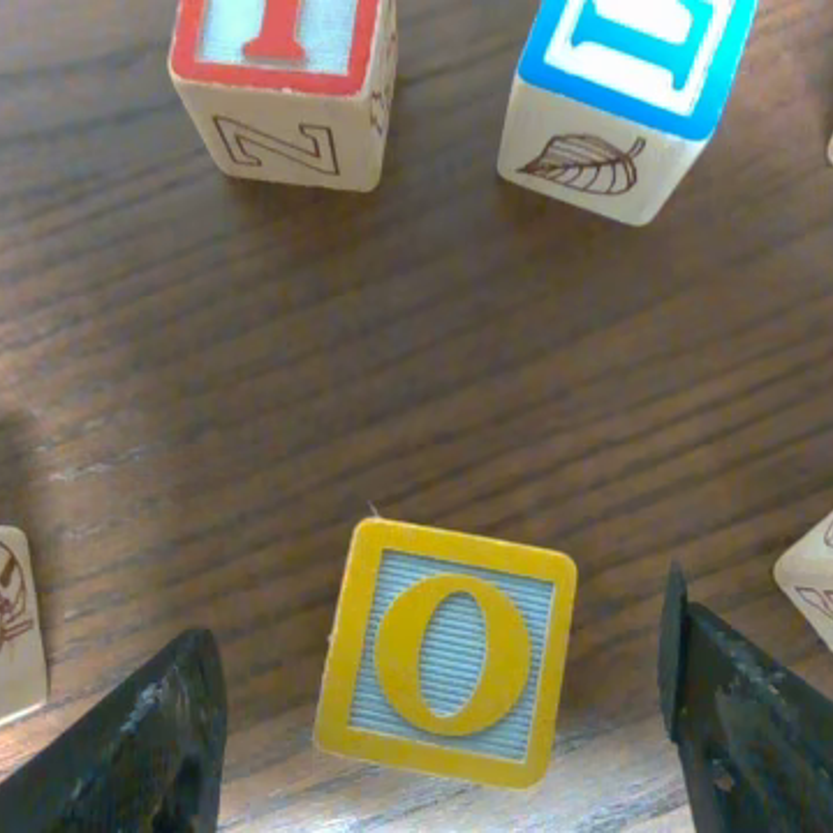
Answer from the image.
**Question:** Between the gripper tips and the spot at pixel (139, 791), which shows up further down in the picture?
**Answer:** The spot at pixel (139, 791) is further down in the picture.

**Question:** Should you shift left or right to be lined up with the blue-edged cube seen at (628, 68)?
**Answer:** Right, judging by the image.

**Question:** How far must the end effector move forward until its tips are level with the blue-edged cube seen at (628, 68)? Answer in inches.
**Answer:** Approximately 1.9 inches.

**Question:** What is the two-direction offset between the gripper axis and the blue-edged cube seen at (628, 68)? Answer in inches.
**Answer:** It's 1.1 inches right and 2.8 inches up in the gripper's frame.

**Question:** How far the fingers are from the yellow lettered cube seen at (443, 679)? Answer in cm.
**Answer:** Something like 0.4 centimeters.

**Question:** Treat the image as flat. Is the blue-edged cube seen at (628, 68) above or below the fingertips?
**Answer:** The blue-edged cube seen at (628, 68) appears above the fingertips in the image.

